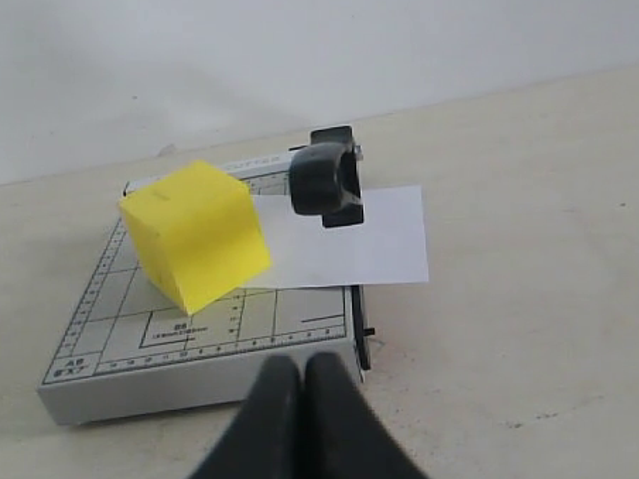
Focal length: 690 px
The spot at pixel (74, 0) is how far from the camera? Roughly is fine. about 622 mm
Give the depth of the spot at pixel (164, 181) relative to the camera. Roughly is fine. about 430 mm
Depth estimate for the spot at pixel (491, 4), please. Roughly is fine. about 619 mm
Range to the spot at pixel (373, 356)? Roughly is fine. about 404 mm
